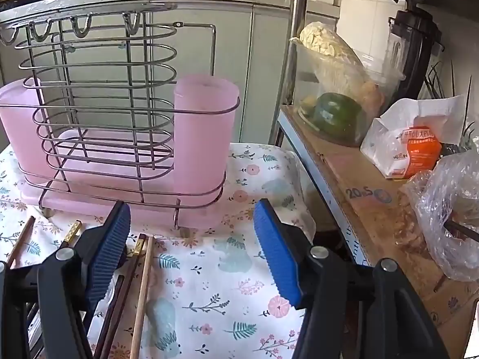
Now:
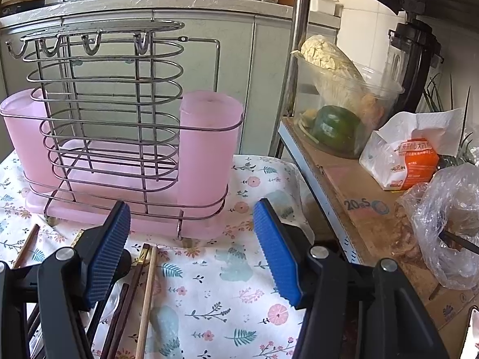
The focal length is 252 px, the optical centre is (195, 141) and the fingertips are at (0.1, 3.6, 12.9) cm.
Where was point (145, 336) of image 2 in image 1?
[140, 330]
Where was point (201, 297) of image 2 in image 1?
[199, 289]
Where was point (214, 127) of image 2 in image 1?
[209, 109]
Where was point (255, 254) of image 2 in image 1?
[254, 244]
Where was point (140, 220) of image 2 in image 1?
[136, 209]
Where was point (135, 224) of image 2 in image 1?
[130, 214]
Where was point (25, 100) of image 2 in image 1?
[18, 89]
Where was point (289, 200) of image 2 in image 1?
[290, 189]
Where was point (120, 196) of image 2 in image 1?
[116, 186]
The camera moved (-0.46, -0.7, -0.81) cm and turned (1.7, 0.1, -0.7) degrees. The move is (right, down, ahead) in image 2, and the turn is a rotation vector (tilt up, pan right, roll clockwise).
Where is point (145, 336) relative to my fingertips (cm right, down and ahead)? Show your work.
Match in image 1: (140, 330)
Lens distortion: too large to triangulate
Depth ≈ 17.3 cm
Right of the camera ≈ -4.5 cm
Down from the camera ≈ 17.5 cm
Offset = (right, down, depth) - fingertips = (-4.5, 17.5, 17.3) - (0.1, 3.6, 12.9) = (-4.6, 13.9, 4.4) cm
If I closed now, would that point be between the fingertips? no
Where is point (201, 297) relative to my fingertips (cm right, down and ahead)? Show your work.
Match in image 1: (199, 289)
Lens distortion: too large to triangulate
Depth ≈ 22.5 cm
Right of the camera ≈ 0.6 cm
Down from the camera ≈ 16.1 cm
Offset = (right, down, depth) - fingertips = (0.6, 16.1, 22.5) - (0.1, 3.6, 12.9) = (0.5, 12.5, 9.6) cm
If I closed now, would that point be between the fingertips? no
